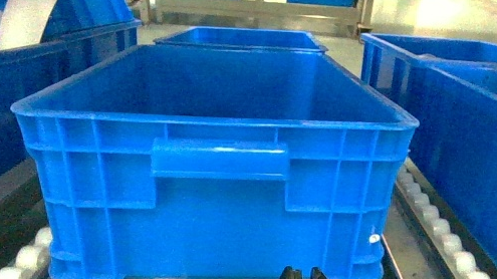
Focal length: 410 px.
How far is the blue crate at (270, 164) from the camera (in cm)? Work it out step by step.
Actual span ≈ 29.0 cm
Edges: (37, 164), (398, 165)
Span in the image = sqrt((398 - 37)^2 + (165 - 164)^2) = 361 px
Depth = focal length * actual span / span in the image = 410 * 29.0 / 361 = 32.9 cm
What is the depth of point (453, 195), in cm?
54.4
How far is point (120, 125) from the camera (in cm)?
30.0
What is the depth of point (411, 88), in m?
0.727
